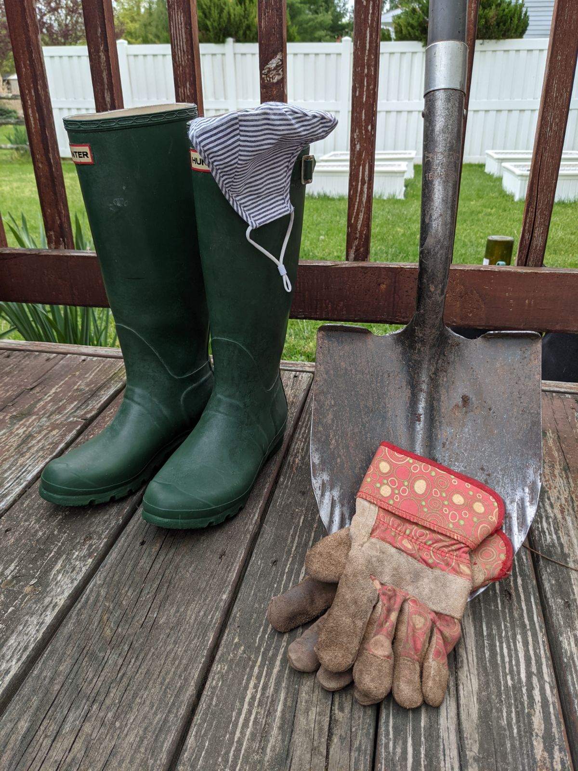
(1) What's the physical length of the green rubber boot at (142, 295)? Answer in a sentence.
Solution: The estimate for the length of the green rubber boot at (142, 295) is 40.5 centimetres.
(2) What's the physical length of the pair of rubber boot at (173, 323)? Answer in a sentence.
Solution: The estimate for the length of the pair of rubber boot at (173, 323) is 44.1 centimetres.
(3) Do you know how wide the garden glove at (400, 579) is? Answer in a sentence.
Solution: The estimated width of the garden glove at (400, 579) is 13.5 centimetres.
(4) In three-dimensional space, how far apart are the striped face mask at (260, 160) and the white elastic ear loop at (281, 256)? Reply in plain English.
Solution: Straight-line distance, the striped face mask at (260, 160) to the white elastic ear loop at (281, 256): 10.7 centimetres.
